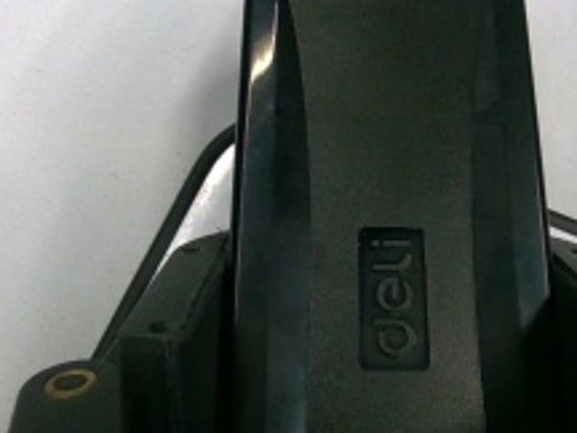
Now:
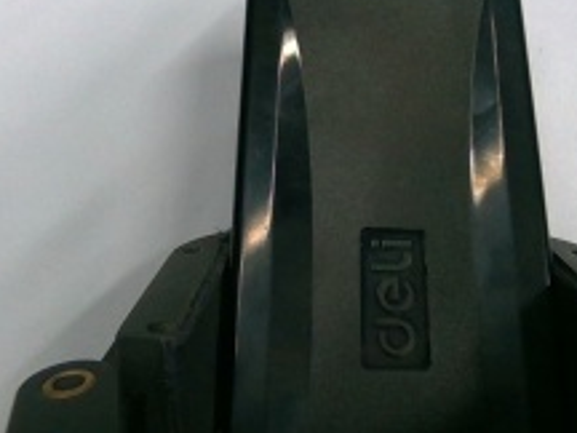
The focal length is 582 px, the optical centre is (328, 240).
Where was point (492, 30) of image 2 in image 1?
moved
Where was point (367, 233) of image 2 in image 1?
moved
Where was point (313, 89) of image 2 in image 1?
moved
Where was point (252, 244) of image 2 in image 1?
moved
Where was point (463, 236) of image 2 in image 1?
moved
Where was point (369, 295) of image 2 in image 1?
moved
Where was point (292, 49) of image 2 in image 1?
moved
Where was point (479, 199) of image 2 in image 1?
moved
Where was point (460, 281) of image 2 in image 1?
moved
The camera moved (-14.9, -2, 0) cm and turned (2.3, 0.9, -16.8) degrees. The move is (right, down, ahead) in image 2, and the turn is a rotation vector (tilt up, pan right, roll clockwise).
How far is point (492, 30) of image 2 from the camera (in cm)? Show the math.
Same point in image 1: it moved, so can't triangulate
Depth by eye ≈ 9.0 cm
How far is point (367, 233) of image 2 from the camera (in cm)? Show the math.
Same point in image 1: it moved, so can't triangulate
Depth by eye ≈ 8.1 cm
